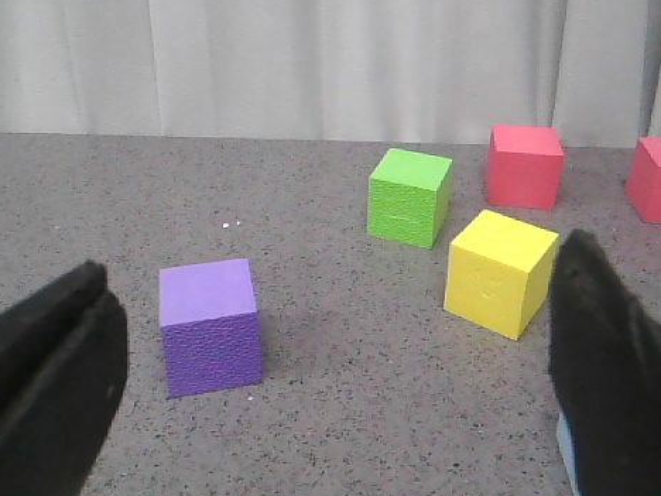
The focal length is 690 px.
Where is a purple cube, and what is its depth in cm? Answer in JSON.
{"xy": [206, 301], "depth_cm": 44.4}
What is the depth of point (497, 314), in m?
0.504
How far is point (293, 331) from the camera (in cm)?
50.9
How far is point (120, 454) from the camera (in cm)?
41.4
